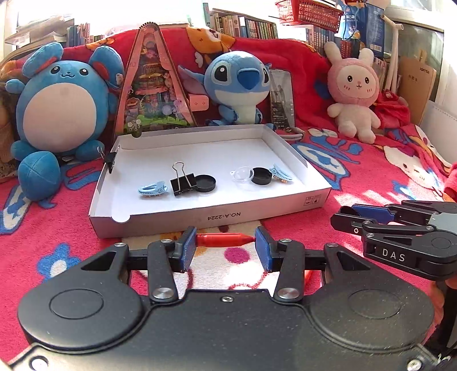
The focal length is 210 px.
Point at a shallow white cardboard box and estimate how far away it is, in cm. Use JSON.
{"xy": [211, 219], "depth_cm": 23.2}
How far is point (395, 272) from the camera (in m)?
0.185
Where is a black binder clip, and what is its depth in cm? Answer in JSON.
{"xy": [182, 182], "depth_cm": 28.3}
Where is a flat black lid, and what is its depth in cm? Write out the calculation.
Position in the image: (205, 183)
Endpoints: (196, 183), (215, 183)
Apparent size = 215 - 196 = 19 px
Real size: about 2.7 cm
Distance from the camera = focal length * real size / apparent size = 210 * 2.7 / 19 = 29.8 cm
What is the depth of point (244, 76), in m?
0.380
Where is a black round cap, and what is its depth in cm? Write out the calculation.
Position in the image: (263, 176)
Endpoints: (253, 175), (271, 177)
Apparent size = sqrt((271 - 253)^2 + (177 - 175)^2) = 18 px
Real size: about 2.8 cm
Distance from the camera = focal length * real size / apparent size = 210 * 2.8 / 18 = 32.7 cm
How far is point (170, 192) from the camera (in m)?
0.285
